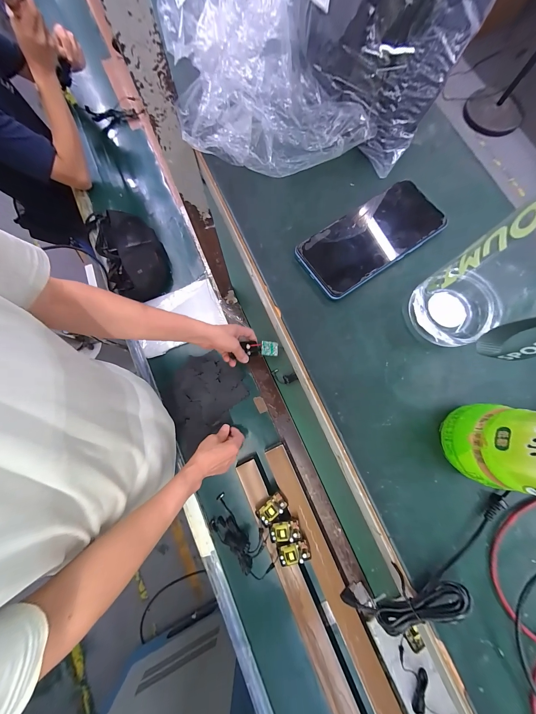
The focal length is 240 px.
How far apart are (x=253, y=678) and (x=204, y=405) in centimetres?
62.4

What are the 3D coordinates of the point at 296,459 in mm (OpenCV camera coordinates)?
(77, 276, 648)

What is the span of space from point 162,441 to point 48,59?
3.460ft

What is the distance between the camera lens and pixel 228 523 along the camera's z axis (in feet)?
1.985

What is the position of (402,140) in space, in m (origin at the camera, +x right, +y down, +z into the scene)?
(0.156, -0.251, 0.278)

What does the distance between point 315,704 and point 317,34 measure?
115.2 centimetres

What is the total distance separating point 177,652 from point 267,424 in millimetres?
1227

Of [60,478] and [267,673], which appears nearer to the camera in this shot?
[60,478]

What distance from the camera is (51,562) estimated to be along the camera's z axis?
0.285 m

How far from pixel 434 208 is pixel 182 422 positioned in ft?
2.161

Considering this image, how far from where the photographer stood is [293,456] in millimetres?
650

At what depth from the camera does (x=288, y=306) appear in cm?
25.1

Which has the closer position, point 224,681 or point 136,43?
point 136,43

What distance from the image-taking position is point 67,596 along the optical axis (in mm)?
297

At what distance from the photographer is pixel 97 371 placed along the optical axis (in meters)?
0.364

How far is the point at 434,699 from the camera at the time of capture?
0.540 m

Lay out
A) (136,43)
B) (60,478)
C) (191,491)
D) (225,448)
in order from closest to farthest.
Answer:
(136,43) < (60,478) < (191,491) < (225,448)

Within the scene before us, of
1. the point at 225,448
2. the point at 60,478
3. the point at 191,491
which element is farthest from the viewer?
the point at 225,448

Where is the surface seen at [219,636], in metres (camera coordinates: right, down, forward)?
(-0.207, 1.194, 1.025)

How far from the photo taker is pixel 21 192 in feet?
2.811

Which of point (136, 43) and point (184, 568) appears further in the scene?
point (184, 568)

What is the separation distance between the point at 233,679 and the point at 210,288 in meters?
1.362

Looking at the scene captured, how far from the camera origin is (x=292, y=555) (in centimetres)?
53.1
